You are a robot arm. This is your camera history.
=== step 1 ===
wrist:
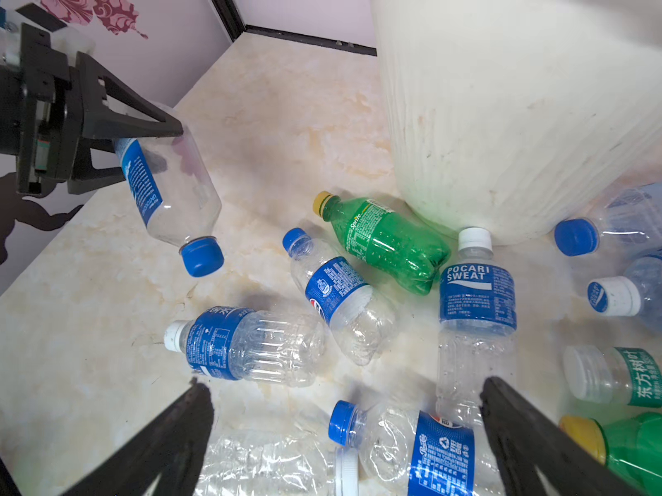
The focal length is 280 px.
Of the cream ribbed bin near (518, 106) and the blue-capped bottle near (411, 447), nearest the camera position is the cream ribbed bin.
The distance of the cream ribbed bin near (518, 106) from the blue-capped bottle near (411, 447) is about 22.2 centimeters.
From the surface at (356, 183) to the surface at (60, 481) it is 44.9 centimeters.
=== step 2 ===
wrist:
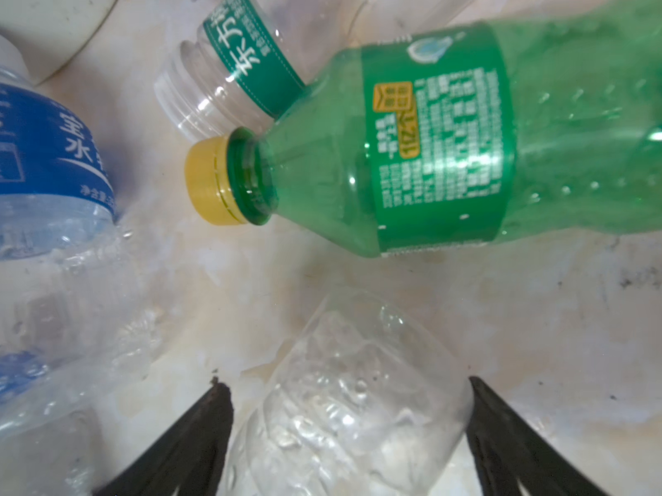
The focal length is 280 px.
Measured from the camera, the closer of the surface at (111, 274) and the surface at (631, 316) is the surface at (631, 316).
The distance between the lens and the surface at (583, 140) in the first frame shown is 14.8 centimeters.
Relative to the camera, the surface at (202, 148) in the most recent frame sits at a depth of 9.3 centimeters.
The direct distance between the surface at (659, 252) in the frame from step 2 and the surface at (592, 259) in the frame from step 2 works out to 2.3 centimeters.
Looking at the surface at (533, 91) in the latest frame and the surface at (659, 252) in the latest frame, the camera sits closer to the surface at (533, 91) in the latest frame.
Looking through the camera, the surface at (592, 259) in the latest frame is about 10.4 centimeters away.
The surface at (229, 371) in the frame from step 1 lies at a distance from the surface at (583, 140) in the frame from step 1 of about 30.7 centimeters.
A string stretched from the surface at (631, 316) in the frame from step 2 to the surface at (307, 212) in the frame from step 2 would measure 12.7 centimeters.
